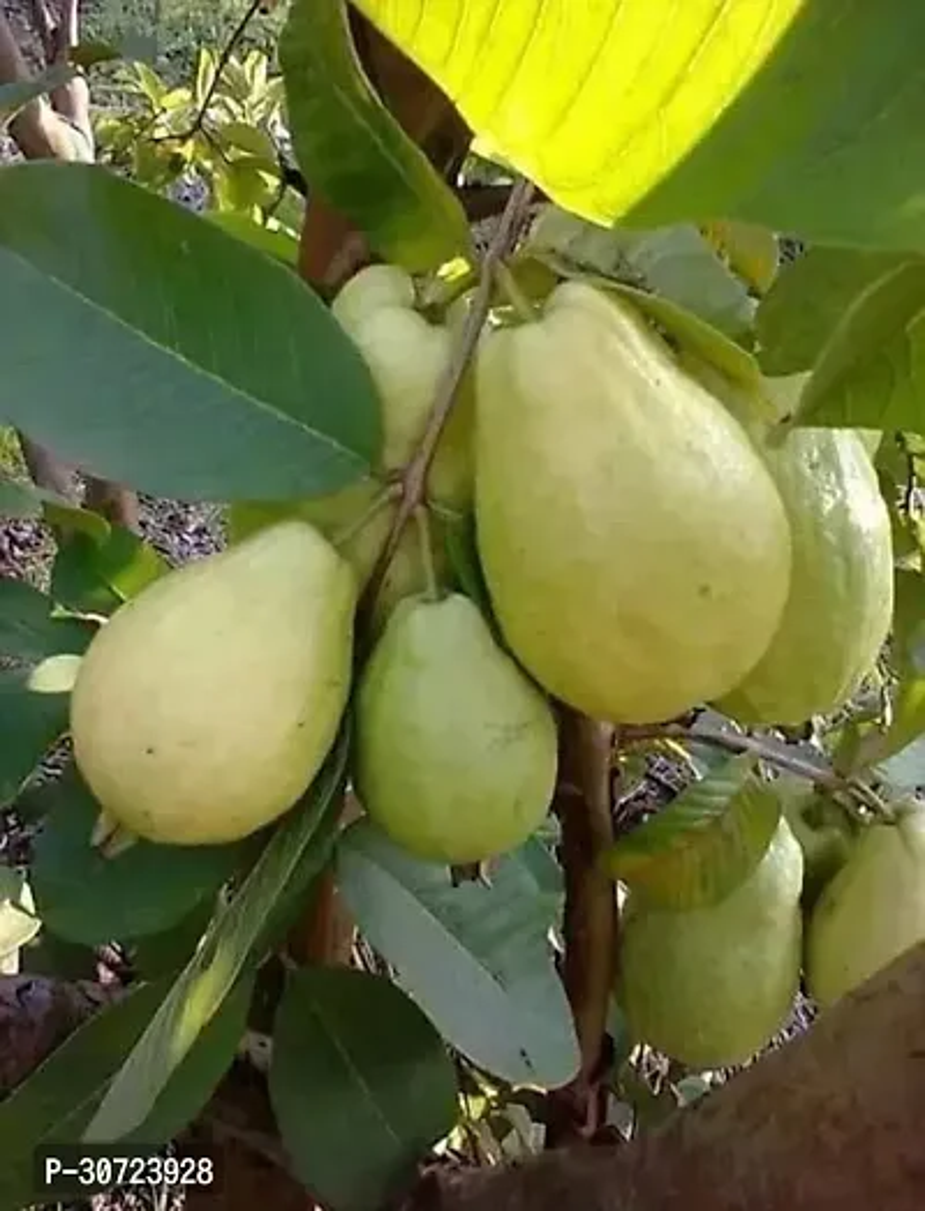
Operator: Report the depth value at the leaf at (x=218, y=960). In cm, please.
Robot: 68.3
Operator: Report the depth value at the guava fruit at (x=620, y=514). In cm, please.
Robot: 64.3
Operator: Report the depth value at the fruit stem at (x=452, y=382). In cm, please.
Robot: 69.3
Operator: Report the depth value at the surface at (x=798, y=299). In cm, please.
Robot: 68.7
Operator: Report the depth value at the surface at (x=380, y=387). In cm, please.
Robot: 70.7
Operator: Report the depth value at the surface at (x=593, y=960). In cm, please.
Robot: 89.7
